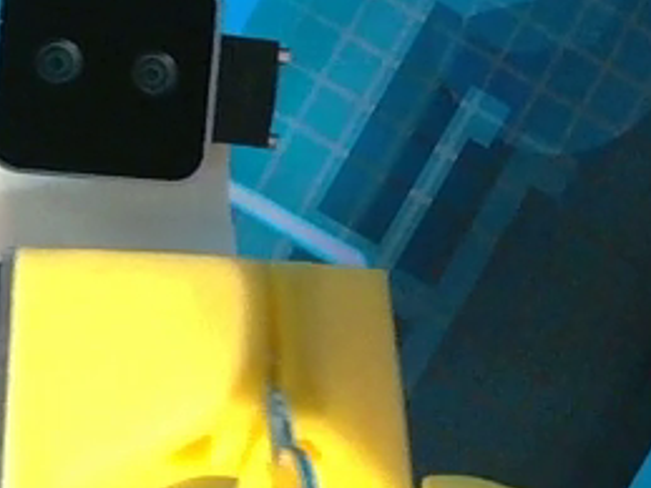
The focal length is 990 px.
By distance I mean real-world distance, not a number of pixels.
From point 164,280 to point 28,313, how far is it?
1.9cm

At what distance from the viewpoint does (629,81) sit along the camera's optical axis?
0.717m

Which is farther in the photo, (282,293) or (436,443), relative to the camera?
(436,443)

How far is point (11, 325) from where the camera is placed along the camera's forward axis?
11.7 cm

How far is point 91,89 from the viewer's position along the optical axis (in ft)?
0.599

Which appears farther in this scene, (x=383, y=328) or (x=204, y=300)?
(x=383, y=328)

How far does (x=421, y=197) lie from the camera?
2.365 ft

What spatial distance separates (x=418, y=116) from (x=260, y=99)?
0.525 metres

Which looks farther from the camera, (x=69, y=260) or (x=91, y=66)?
(x=91, y=66)

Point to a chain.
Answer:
[290, 479]

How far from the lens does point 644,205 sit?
0.728 metres

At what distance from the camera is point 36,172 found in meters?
0.181

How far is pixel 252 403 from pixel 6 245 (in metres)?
0.101

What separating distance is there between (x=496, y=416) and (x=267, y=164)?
251 millimetres

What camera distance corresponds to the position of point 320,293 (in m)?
0.110

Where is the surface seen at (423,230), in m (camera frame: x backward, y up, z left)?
(-0.724, 0.011, -0.071)

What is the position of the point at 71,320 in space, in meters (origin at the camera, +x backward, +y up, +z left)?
(-0.113, -0.009, 0.029)

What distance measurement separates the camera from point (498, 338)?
0.735 metres
